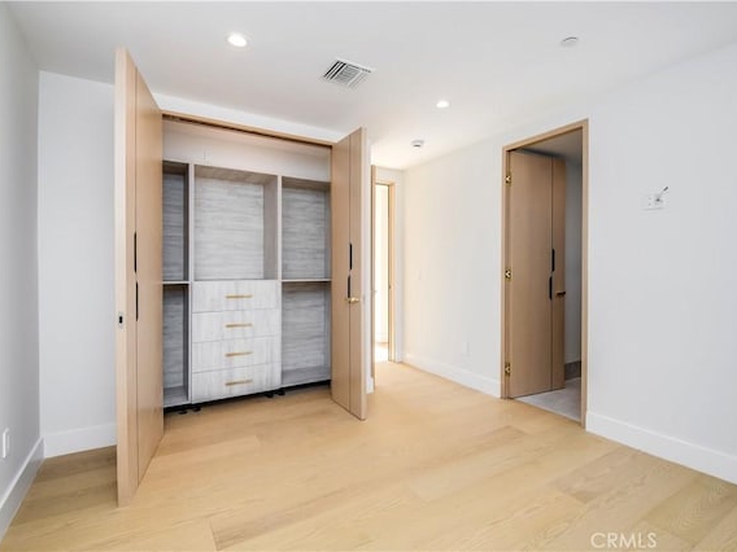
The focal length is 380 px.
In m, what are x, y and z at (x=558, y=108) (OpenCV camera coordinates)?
(1.49, -1.32, 2.95)

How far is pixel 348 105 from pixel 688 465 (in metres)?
3.30

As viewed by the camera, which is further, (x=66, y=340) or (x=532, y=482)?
(x=66, y=340)

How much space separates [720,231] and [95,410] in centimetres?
403

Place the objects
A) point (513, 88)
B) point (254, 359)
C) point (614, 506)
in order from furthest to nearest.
1. point (254, 359)
2. point (513, 88)
3. point (614, 506)

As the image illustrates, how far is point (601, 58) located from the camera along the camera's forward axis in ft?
7.35

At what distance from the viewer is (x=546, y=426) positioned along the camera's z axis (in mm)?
2859

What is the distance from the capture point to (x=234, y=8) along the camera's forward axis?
6.16 feet

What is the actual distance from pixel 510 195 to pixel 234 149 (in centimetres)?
254

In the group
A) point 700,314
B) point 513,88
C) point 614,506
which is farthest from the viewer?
point 513,88

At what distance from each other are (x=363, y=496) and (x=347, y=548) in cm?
38

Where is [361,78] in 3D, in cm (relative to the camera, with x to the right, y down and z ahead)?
(-4, -131, 253)

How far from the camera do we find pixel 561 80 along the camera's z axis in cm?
251

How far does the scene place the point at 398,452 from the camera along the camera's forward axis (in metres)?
2.46

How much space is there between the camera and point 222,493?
6.65 ft

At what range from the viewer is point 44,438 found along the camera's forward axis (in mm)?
2461

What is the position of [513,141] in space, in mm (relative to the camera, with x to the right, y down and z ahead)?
(1302, -1206, 3398)

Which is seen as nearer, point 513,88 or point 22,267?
point 22,267

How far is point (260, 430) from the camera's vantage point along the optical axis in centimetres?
281

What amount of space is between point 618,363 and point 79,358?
12.0 feet

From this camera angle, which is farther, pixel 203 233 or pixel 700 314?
pixel 203 233

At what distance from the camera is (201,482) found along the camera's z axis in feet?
6.98

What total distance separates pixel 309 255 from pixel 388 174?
1.57m
